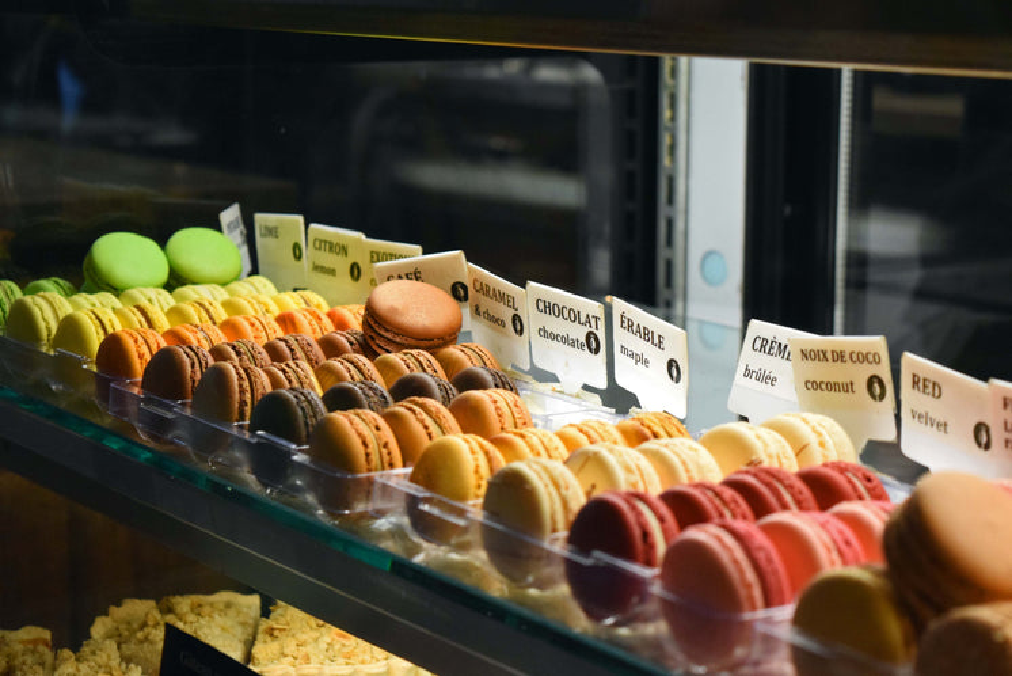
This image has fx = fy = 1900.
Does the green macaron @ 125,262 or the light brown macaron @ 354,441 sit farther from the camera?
the green macaron

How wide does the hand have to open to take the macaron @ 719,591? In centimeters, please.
4.8 cm

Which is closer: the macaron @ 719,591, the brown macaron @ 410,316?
the macaron

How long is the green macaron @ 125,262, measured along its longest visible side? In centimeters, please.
4.6 cm

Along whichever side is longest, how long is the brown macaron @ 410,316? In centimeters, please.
4.6 cm

